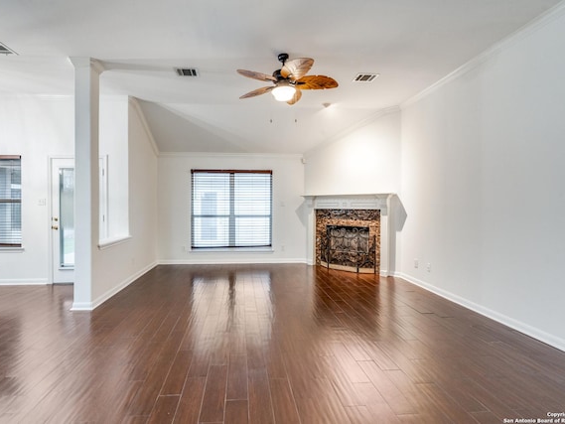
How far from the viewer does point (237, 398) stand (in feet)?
6.77

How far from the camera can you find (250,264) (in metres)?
6.93

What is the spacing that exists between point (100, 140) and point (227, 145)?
2.44 m

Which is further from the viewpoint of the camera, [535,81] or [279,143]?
[279,143]

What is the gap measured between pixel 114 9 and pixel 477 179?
4.12 metres

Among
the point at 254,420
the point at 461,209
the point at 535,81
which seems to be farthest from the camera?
the point at 461,209

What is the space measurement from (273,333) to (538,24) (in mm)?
3805

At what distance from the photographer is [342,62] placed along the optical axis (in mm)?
3851

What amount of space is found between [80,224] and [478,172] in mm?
4715

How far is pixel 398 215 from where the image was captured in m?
5.63

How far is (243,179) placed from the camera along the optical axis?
23.4ft

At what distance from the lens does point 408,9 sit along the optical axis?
2.83 m

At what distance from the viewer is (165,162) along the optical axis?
682 cm

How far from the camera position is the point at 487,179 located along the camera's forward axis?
12.1 ft

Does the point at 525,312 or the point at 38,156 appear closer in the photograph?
the point at 525,312

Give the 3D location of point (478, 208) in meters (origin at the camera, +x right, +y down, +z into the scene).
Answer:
(2.27, -0.05, 3.81)

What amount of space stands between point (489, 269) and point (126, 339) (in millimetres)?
3861

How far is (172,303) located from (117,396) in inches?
80.8

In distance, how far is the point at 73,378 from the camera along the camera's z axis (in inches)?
89.2

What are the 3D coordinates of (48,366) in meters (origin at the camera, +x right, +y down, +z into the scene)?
(-1.82, 1.20, 2.43)

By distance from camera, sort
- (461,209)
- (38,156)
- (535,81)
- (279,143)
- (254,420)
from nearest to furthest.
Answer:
(254,420) → (535,81) → (461,209) → (38,156) → (279,143)

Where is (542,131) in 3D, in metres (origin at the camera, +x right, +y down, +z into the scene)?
(2.38, -0.74, 3.03)

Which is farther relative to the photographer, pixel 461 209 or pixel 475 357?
pixel 461 209
